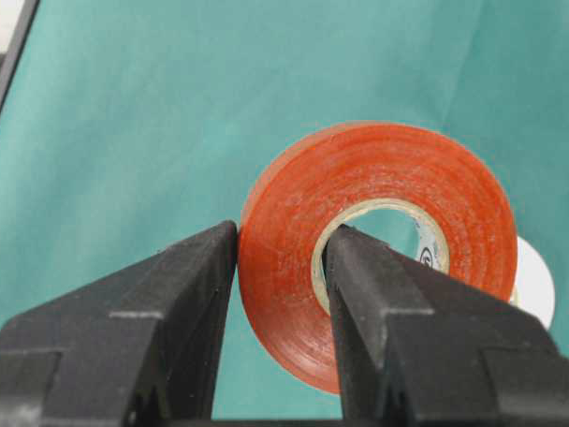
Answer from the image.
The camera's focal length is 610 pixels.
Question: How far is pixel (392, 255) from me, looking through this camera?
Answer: 12.0 centimeters

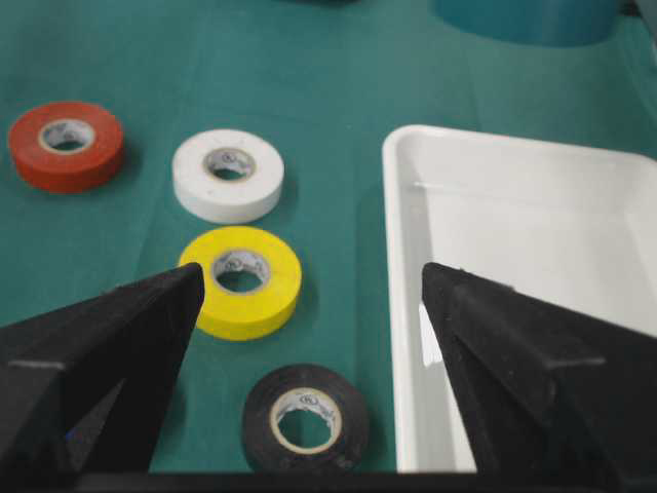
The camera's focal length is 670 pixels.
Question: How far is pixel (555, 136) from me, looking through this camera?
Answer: 56.2 centimeters

